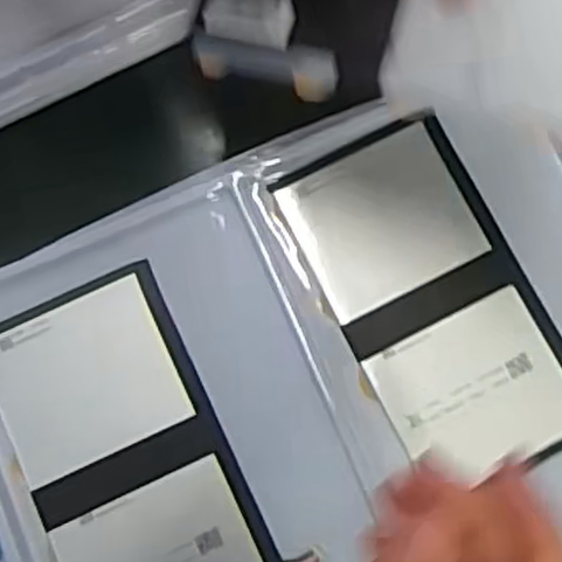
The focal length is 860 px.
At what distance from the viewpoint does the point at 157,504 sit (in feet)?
1.322

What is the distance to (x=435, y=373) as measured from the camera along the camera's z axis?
408 millimetres

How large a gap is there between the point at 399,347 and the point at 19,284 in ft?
0.600

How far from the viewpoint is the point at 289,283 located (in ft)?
1.366

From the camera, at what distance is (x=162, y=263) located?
1.371ft

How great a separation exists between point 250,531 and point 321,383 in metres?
0.073

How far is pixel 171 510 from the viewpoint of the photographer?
15.84 inches

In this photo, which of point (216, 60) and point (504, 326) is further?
point (504, 326)

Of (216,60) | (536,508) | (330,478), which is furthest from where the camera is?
(330,478)

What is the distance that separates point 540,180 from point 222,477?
21.0cm

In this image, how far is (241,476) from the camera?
401mm

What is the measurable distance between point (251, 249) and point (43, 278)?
100 mm

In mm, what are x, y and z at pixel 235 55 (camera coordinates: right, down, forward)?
(-18, -90, 342)

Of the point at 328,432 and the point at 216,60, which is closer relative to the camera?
the point at 216,60

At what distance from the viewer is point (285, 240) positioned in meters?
0.418

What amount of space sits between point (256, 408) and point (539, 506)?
18.8 cm

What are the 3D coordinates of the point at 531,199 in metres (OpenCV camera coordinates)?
(0.124, -0.040, 0.423)

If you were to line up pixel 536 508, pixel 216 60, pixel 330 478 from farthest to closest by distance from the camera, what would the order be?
pixel 330 478, pixel 216 60, pixel 536 508

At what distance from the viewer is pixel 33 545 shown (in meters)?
0.403

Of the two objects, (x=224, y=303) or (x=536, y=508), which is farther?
(x=224, y=303)

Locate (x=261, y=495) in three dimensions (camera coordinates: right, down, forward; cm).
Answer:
(-0.9, 9.8, 39.8)

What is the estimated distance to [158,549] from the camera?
401mm

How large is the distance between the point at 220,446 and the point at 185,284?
0.257 ft
